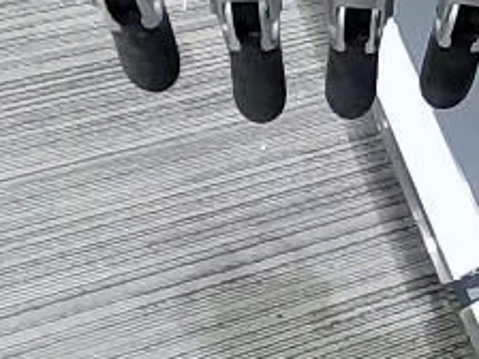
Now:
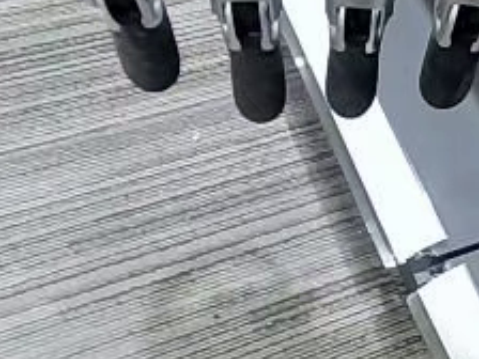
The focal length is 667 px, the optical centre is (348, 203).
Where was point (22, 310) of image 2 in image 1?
[107, 304]
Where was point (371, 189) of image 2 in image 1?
[427, 205]
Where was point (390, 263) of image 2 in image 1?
[445, 278]
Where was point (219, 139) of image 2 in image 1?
[284, 150]
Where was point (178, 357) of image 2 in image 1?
[245, 352]
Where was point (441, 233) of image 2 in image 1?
out of view
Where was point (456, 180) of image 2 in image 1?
out of view
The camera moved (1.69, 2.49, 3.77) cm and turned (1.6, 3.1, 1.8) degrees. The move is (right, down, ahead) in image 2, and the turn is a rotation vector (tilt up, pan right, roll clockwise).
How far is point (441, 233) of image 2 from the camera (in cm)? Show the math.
Same point in image 1: out of view, so can't triangulate
Depth by eye ≈ 39.8 cm
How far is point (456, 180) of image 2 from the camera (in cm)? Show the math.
Same point in image 1: out of view, so can't triangulate
Depth by eye ≈ 42.6 cm
